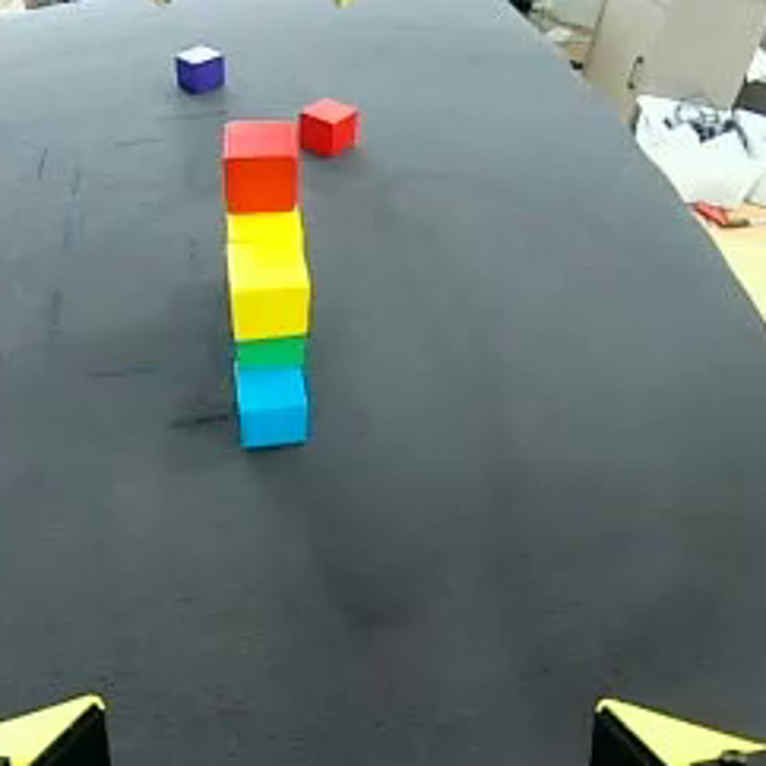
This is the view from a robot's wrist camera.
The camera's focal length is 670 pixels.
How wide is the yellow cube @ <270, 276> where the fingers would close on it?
31 millimetres
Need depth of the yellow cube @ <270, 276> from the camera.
255 millimetres
